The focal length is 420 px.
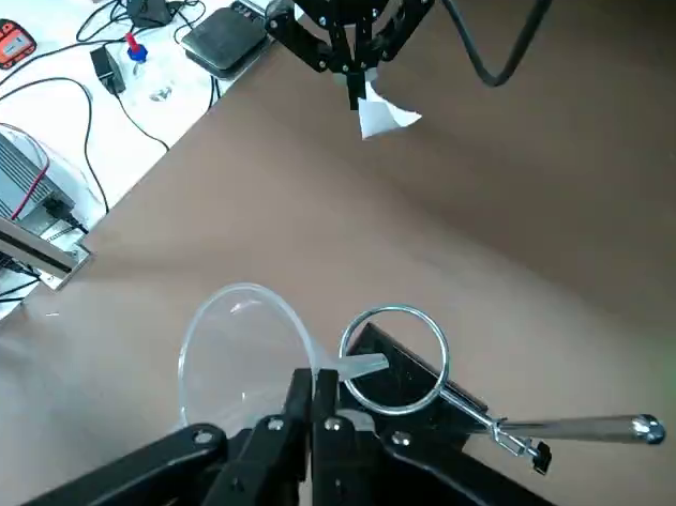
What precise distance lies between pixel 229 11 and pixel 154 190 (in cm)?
44.8

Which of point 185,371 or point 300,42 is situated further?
point 300,42

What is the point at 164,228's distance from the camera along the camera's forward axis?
0.732m

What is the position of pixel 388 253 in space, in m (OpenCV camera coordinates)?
(0.083, 0.000, 0.686)

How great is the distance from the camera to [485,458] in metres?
0.561

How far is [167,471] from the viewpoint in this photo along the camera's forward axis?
3.61 inches

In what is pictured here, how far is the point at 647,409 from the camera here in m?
0.573

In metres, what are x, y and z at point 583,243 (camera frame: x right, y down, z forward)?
(0.400, -0.016, 0.672)

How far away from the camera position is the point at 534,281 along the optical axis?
0.653 metres

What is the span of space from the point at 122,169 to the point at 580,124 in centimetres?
86.0

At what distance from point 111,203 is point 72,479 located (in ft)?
1.481

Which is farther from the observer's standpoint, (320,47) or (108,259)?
(108,259)

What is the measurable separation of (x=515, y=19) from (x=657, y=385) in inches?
29.23

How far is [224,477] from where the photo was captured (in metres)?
0.081

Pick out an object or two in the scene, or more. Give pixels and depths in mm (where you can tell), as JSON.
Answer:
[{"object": "funnel", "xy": [244, 341], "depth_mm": 219}, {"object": "ring", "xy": [395, 357]}]

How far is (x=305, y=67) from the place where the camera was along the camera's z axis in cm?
85.6

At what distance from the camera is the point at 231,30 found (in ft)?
2.885

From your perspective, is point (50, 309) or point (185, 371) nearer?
point (185, 371)
